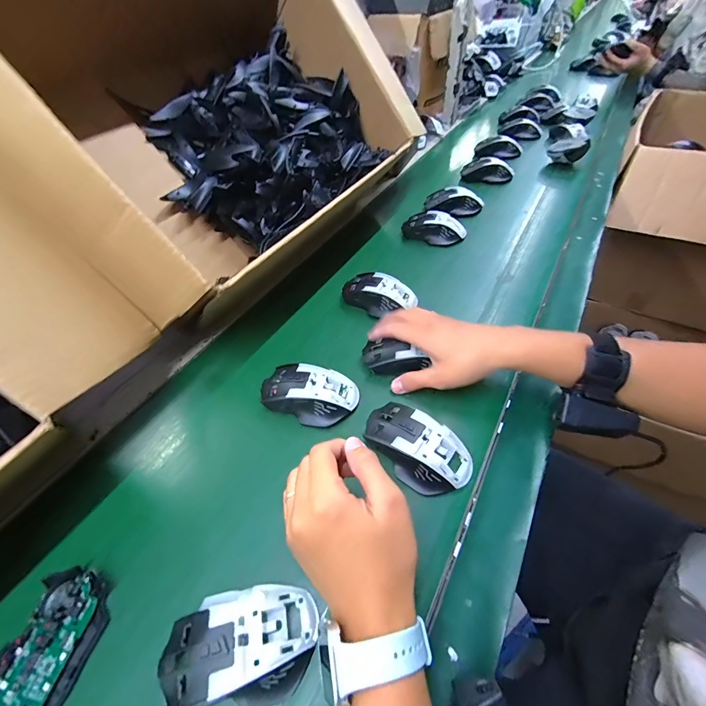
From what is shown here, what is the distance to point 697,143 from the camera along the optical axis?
0.965m

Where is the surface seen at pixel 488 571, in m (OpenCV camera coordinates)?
(0.117, 0.189, 0.287)

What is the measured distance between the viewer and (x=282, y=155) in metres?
0.564

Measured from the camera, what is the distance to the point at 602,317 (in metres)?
0.965

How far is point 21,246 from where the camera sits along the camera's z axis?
32.2 centimetres

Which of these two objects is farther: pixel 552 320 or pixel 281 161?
pixel 281 161

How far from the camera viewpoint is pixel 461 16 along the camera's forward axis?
0.873m

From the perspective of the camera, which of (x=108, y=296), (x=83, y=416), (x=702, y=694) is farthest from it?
(x=83, y=416)

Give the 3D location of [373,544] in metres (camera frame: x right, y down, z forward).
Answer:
(0.014, 0.128, 0.222)

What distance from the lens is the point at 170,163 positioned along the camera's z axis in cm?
54.5

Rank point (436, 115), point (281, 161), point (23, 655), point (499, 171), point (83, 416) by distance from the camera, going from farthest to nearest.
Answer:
point (436, 115) > point (499, 171) > point (281, 161) > point (83, 416) > point (23, 655)

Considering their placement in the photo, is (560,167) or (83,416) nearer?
(83,416)

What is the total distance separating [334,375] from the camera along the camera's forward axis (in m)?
0.406

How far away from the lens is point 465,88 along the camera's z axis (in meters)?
1.162

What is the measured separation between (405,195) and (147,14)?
23.82 inches

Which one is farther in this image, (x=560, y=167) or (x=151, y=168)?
(x=560, y=167)

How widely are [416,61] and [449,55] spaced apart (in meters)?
0.107

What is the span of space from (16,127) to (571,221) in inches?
31.44

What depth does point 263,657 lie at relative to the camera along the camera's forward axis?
23.8 centimetres

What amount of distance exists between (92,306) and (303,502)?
305 mm

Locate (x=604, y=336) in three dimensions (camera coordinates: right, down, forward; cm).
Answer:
(25.2, -1.6, 33.4)

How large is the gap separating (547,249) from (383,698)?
648 mm

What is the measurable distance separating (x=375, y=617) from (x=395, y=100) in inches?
35.49
